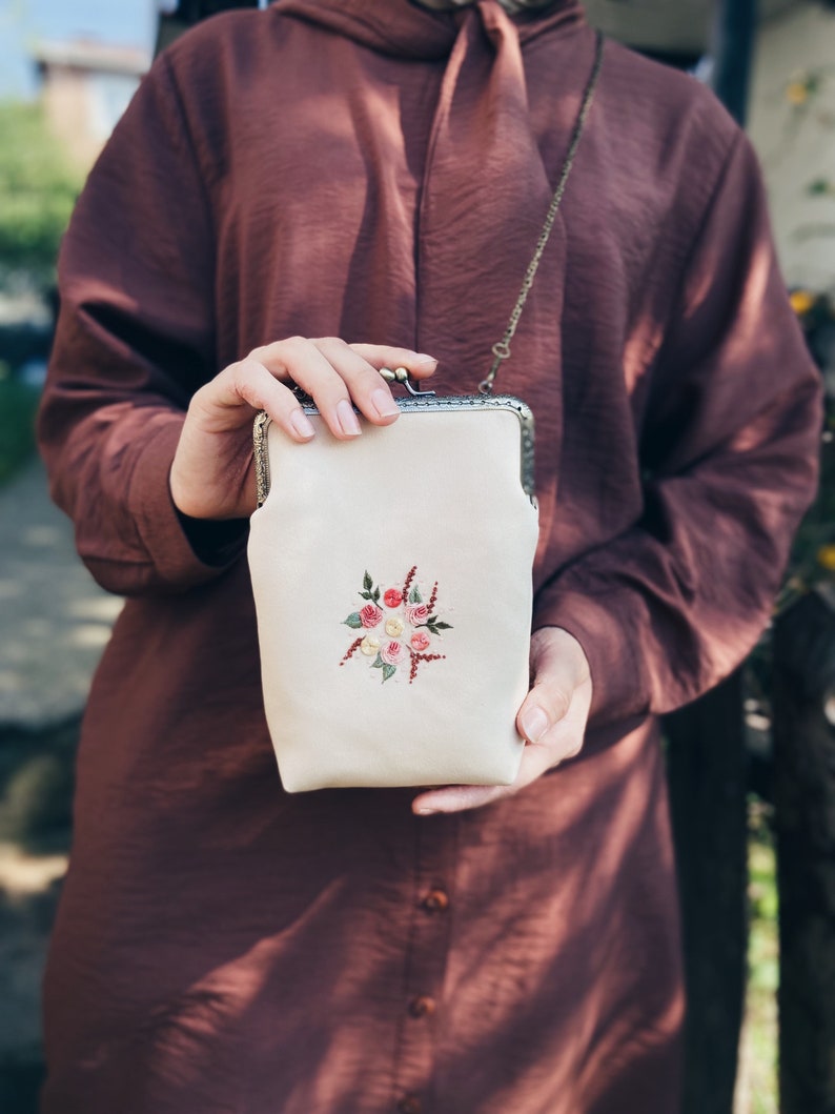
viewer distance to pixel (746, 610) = 103 cm
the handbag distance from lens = 82 cm
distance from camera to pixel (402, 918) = 99 cm
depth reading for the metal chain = 94 cm
